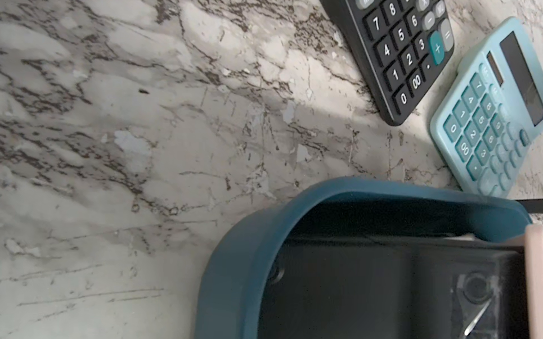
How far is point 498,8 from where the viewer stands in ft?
1.25

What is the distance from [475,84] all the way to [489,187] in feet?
0.28

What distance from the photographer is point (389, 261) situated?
0.15m

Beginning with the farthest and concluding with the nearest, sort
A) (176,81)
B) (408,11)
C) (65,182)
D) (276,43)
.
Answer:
(408,11) → (276,43) → (176,81) → (65,182)

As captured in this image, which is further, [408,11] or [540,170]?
[540,170]

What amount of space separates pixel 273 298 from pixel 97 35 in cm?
12.0

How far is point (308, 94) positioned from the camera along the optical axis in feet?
0.73

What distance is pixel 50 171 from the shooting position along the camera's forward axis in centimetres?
15.5

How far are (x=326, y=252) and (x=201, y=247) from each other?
60mm

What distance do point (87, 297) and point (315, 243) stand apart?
8.7 centimetres

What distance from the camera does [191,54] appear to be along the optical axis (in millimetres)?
186

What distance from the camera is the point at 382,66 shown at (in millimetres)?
233

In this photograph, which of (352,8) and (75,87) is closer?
(75,87)

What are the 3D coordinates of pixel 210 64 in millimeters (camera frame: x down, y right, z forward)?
(-47, -27, 191)

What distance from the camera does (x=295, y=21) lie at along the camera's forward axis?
0.725 feet

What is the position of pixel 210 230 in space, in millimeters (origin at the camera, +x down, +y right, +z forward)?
(26, -26, 184)

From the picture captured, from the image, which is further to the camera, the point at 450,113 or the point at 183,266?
the point at 450,113

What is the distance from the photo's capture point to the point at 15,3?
0.506 feet

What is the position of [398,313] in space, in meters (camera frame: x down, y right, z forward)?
(0.053, 0.050, 0.142)

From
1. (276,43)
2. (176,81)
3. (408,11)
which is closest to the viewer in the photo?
(176,81)

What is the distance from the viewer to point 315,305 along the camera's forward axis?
0.15m
